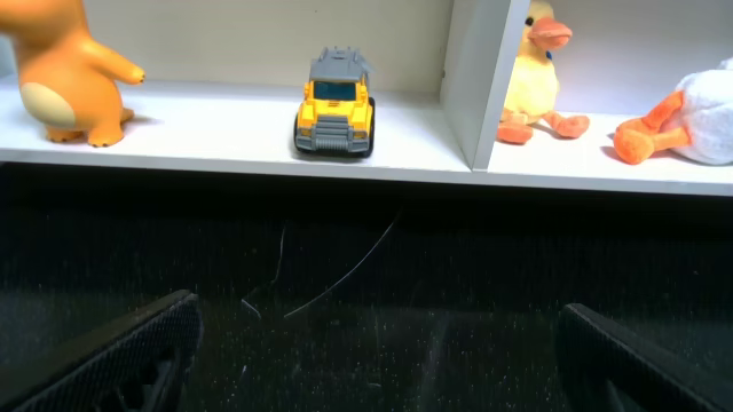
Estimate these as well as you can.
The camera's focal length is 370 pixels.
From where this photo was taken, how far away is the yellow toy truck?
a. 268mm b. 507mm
a
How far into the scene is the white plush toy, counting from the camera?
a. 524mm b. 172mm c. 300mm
c
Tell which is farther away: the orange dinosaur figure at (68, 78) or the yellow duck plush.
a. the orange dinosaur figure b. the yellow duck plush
b
